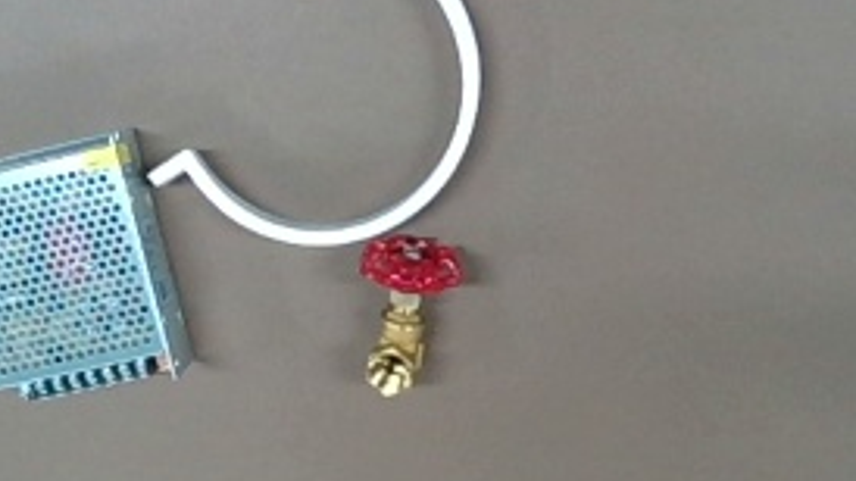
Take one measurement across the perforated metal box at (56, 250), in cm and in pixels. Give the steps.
Physical span ≈ 12.4 cm
Endpoints: (31, 154), (93, 387)
Span in the image = √((93 - 31)² + (387 - 154)²) = 241 px
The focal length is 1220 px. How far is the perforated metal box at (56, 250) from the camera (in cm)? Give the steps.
Depth = focal length × physical span / span in the image = 1220 × 12.4 / 241 = 62.8 cm
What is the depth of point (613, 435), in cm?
63.9
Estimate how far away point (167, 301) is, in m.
0.623
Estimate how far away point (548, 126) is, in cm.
62.0
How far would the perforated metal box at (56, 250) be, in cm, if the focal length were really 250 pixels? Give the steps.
Depth = focal length × physical span / span in the image = 250 × 12.4 / 241 = 12.9 cm
